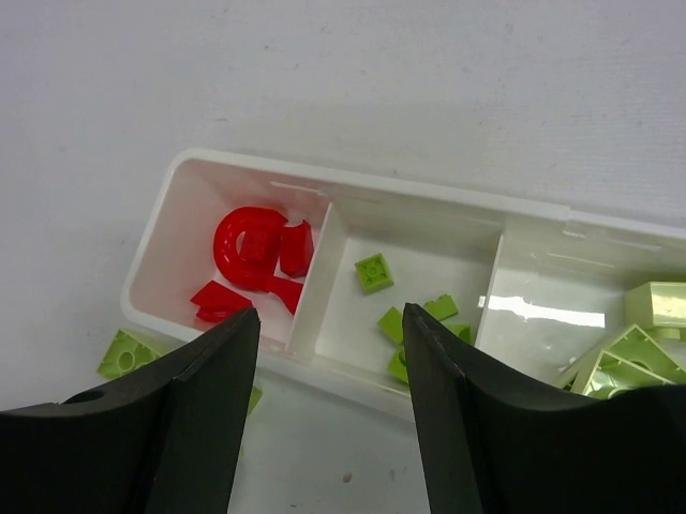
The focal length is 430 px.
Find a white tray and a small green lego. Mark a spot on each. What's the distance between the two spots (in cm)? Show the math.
White tray: pixel (537, 273), depth: about 22.1 cm
Small green lego: pixel (372, 270), depth: about 23.2 cm
Gap across the image: about 8.6 cm
Depth gap = 23.2 - 22.1 = 1.1 cm
Total distance = sqrt(gap across the image^2 + depth gap^2) = sqrt(8.6^2 + 1.1^2) = 8.7 cm
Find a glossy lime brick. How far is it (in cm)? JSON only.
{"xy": [389, 323], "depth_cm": 21.8}
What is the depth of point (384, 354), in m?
0.232
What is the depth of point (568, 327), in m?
0.212
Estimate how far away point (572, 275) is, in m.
0.215
